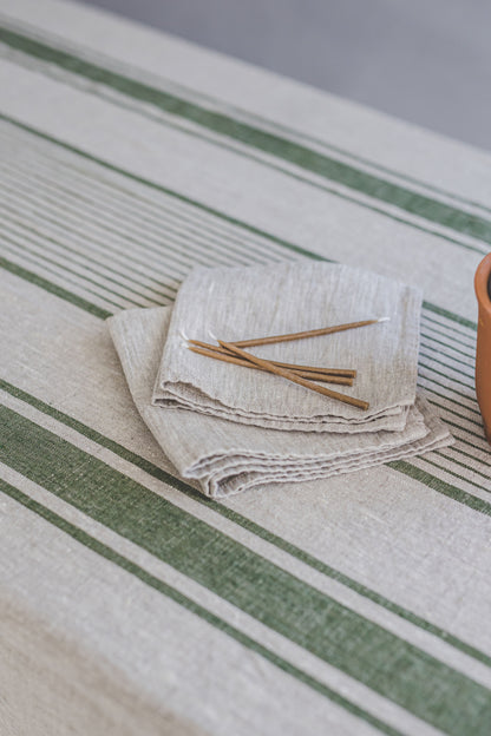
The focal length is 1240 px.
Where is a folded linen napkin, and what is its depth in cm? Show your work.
Position in the image: (250, 444)
Opposite edges: (130, 389), (449, 444)
Size in the image = √((449 - 130)² + (444 - 389)²) = 324 px
Actual size ≈ 24.5 cm
Depth = focal length × actual size / size in the image = 1240 × 24.5 / 324 = 93.8 cm
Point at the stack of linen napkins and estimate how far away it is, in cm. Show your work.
Position in the image: (267, 405)
Opposite edges: (125, 374), (416, 376)
Size in the image = √((416 - 125)² + (376 - 374)²) = 291 px
Actual size ≈ 23.0 cm
Depth = focal length × actual size / size in the image = 1240 × 23.0 / 291 = 98.0 cm
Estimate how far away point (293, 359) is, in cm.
100.9
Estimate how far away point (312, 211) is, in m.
1.26
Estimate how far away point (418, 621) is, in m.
0.86
